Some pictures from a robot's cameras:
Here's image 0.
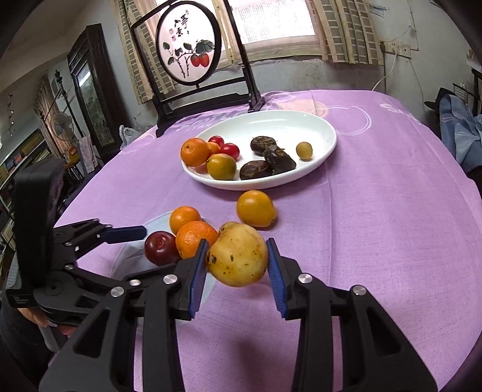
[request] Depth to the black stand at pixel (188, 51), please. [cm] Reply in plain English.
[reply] Estimated at 41.0 cm.
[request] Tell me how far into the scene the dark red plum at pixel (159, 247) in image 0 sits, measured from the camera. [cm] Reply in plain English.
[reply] Its depth is about 16.9 cm.
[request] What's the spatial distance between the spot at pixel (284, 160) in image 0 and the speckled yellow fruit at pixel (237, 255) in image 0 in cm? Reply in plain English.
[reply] Around 14.8 cm.
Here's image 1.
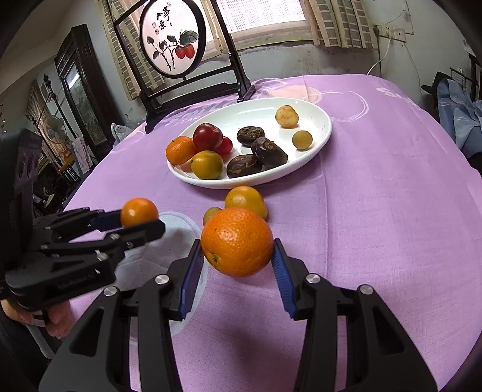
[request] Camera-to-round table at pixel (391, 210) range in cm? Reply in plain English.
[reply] Close to 13.3 cm.
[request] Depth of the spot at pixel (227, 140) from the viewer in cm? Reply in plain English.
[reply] Depth: 26.0 cm.
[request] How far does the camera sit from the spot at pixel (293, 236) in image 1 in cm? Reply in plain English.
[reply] Estimated at 15.9 cm.
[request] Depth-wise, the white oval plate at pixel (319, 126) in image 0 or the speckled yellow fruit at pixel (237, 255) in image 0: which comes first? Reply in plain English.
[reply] That's the speckled yellow fruit.
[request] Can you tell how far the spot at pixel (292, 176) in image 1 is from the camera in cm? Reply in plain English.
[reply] Maybe 21.0 cm.
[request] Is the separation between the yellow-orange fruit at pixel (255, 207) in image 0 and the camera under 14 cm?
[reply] No.
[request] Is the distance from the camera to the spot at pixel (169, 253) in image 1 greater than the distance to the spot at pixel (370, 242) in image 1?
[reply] Yes.
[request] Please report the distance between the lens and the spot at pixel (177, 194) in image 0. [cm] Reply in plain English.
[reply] 27.6 cm from the camera.
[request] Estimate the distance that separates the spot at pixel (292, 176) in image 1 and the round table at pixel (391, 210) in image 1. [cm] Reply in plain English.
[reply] It's about 12.0 cm.
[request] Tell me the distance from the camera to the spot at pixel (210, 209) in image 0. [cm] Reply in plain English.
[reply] That's 23.5 cm.
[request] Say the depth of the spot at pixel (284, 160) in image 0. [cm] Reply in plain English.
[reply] It's about 21.4 cm away.
